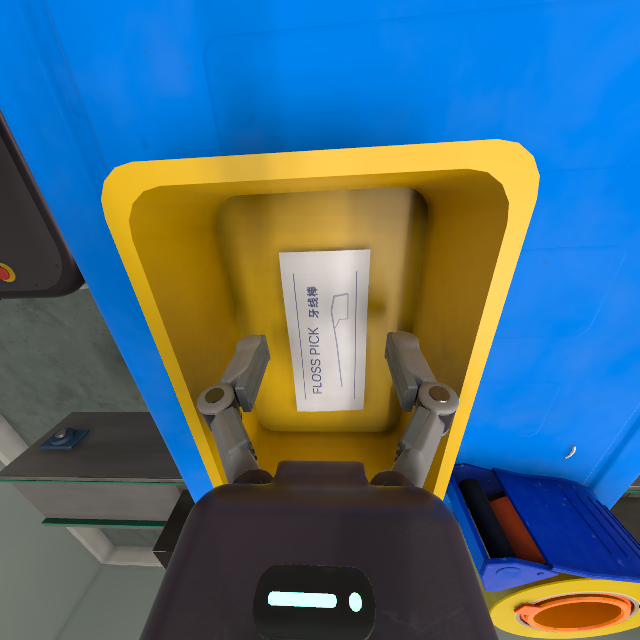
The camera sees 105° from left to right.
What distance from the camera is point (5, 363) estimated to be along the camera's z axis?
1.082 m

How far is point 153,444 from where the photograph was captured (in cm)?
57.1

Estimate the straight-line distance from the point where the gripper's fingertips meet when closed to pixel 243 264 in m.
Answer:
0.067

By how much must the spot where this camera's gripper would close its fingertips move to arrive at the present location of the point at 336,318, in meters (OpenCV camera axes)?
(0.007, -0.016, 0.026)

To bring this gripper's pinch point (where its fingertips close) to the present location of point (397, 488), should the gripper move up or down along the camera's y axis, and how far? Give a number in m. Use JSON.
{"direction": "down", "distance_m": 0.022}

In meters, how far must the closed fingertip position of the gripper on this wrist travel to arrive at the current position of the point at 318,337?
0.033

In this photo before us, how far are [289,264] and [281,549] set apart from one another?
0.113 meters

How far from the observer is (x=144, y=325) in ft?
0.526

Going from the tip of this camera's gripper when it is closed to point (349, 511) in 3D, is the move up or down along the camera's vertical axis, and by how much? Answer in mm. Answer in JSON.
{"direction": "down", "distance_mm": 23}

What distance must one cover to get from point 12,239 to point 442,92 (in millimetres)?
886

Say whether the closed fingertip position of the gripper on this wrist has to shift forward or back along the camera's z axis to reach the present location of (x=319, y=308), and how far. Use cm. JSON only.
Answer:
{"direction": "forward", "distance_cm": 2.3}

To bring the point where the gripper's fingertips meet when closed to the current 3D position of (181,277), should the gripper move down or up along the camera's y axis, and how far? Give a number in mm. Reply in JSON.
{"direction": "up", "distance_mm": 32}

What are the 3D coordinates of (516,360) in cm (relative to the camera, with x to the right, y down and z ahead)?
(12.9, 2.6, 16.0)

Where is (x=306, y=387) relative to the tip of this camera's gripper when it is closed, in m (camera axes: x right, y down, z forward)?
(-0.012, 0.032, 0.051)

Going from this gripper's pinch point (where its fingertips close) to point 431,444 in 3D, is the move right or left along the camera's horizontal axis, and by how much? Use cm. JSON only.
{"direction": "right", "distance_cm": 3.1}

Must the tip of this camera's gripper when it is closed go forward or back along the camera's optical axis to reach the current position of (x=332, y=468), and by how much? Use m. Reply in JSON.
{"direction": "back", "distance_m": 0.060}

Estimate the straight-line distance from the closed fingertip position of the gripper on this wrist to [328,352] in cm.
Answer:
3.7

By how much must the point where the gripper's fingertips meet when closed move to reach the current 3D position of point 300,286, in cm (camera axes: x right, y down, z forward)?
(-1.4, -3.4, 1.7)

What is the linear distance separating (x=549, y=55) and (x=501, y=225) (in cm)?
8.8

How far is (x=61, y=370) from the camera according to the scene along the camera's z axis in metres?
1.086
